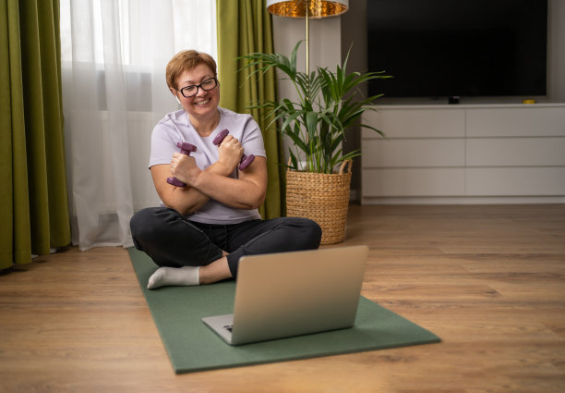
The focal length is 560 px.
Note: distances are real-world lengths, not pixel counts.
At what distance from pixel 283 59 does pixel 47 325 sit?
5.47 ft

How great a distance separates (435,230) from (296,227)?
4.64 feet

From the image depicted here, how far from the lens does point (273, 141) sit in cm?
324

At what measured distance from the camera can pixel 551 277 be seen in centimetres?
203

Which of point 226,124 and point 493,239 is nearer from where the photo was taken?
point 226,124

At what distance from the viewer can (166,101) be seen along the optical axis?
9.60 feet

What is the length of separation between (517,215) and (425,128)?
1.00m

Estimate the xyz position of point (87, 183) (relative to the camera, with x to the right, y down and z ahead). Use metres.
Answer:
(-0.95, -0.06, 2.73)

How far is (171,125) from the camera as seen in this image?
6.60 feet

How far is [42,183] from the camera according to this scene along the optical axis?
2383mm

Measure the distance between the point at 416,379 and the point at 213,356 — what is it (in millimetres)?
443

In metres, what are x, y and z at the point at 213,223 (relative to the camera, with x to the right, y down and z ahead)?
(-0.24, 0.09, 1.98)

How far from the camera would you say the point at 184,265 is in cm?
194

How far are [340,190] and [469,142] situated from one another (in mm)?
1946

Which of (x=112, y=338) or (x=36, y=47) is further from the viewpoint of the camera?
(x=36, y=47)

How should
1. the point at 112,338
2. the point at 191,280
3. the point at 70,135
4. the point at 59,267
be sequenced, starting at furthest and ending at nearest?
the point at 70,135
the point at 59,267
the point at 191,280
the point at 112,338

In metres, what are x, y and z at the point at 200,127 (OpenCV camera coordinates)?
(-0.29, -0.25, 2.01)

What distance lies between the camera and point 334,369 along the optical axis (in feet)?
3.95

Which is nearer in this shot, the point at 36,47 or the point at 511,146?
the point at 36,47

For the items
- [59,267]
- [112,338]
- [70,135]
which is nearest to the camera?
[112,338]

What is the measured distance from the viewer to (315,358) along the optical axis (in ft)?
4.14

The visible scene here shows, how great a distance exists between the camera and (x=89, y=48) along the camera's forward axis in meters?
2.72

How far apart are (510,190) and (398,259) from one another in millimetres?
2312
